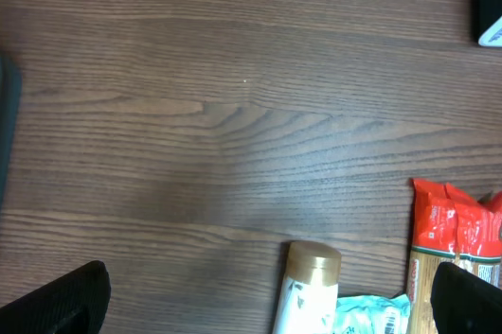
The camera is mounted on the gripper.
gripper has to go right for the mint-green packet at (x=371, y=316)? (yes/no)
yes
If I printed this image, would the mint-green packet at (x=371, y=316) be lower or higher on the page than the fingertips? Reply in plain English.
In the image, the mint-green packet at (x=371, y=316) appears lower than the fingertips.
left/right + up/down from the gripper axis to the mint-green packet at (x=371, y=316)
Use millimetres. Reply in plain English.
You'd move 98 millimetres right and 172 millimetres down.
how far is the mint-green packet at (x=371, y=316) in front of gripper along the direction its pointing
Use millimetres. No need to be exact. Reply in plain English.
123 millimetres in the pointing direction.
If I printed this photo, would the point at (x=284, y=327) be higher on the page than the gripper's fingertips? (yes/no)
No.
